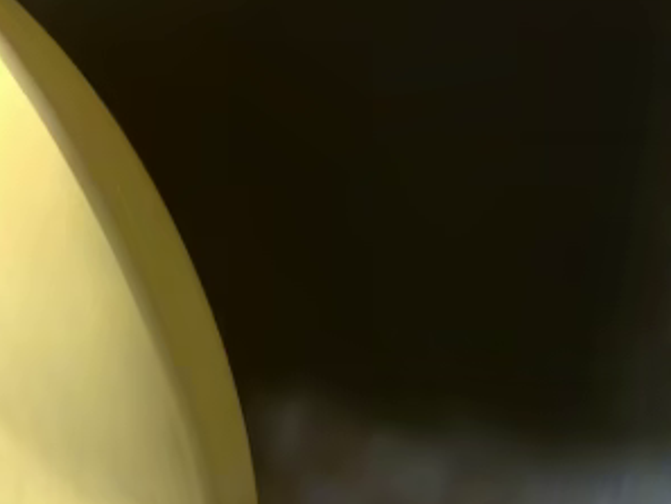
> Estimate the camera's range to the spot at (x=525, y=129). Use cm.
10.6
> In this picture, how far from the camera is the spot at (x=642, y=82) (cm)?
9.9
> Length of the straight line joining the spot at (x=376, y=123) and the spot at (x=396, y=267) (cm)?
2.3
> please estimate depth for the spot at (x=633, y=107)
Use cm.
10.0
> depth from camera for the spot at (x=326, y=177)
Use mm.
121
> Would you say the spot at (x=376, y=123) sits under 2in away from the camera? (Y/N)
N
